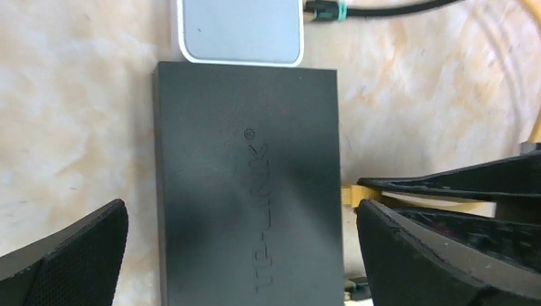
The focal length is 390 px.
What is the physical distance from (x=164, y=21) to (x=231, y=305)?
0.154 meters

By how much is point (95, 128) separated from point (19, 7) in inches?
2.68

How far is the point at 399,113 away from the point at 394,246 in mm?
174

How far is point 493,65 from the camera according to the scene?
310 millimetres

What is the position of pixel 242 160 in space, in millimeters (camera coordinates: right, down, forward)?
(-15, 4, 200)

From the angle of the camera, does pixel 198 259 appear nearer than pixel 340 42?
Yes

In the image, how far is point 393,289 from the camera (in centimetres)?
11.6

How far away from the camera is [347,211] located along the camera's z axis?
0.835 feet

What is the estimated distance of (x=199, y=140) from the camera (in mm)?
190

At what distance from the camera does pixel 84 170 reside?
193mm

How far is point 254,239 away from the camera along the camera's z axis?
0.201 metres

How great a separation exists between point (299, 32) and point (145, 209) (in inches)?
5.00

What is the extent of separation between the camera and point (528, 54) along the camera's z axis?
32.5 centimetres

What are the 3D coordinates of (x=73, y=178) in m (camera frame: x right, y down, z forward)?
(-0.099, 0.013, 0.191)

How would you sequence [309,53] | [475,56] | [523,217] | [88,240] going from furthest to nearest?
[475,56] → [309,53] → [523,217] → [88,240]

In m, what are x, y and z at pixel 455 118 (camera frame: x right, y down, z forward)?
(0.133, -0.025, 0.293)

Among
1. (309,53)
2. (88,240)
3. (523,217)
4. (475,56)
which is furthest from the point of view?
(475,56)

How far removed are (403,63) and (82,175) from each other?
215 mm

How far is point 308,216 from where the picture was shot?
0.703ft

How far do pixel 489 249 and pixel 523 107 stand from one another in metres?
0.191

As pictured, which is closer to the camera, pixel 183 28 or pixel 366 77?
pixel 183 28

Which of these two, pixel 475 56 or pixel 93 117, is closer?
pixel 93 117

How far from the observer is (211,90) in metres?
0.193
